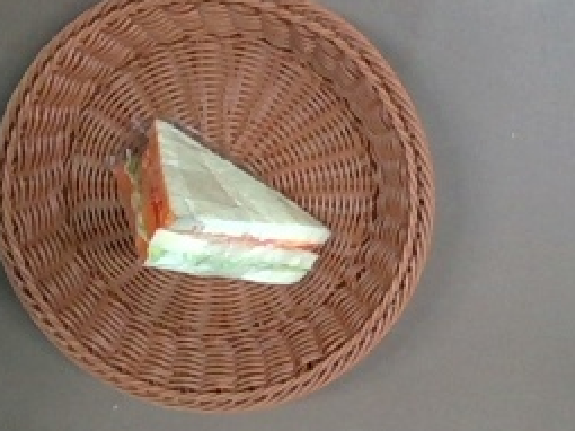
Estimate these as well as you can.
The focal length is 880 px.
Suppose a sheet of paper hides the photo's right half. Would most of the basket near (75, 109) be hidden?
no
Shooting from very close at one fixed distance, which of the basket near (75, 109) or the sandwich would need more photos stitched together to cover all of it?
the basket
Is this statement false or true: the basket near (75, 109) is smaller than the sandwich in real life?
false
